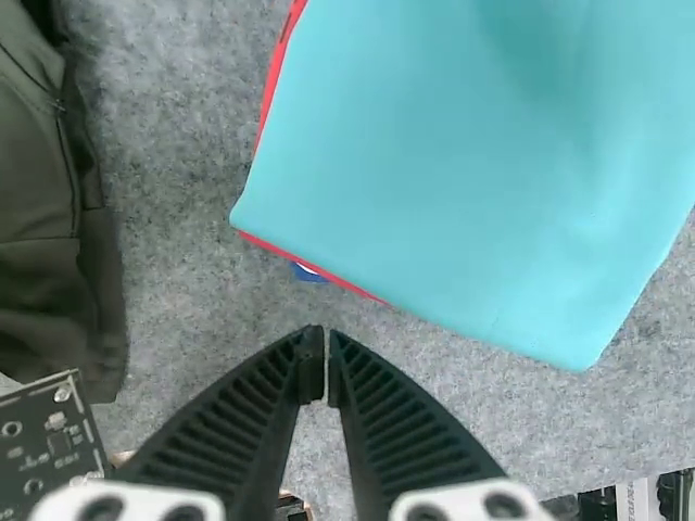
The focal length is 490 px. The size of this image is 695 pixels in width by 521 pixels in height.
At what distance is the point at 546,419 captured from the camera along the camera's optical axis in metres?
0.287

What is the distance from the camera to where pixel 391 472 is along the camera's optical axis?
0.085 m

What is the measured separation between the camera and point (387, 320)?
260 mm

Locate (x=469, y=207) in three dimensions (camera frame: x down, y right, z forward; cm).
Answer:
(-1.8, 3.8, 16.7)

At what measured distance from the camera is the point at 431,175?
0.545 feet

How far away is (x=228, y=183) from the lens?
0.234m

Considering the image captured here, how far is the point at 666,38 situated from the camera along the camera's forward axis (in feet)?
0.472

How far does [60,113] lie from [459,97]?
0.556ft

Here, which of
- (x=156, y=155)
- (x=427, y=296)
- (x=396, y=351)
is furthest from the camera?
(x=396, y=351)

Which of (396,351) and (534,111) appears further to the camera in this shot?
(396,351)

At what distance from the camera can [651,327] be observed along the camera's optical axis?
27.6 centimetres

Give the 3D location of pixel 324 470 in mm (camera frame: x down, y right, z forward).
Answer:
(120, -20, 282)

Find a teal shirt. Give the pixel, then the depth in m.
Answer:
(478, 163), 0.163 m

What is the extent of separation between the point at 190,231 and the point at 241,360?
7.3cm

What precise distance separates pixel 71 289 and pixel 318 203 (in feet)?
0.458

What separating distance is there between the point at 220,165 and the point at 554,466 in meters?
0.257

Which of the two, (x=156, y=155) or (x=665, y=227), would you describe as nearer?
(x=665, y=227)

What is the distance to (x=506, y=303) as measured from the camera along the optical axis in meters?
0.173
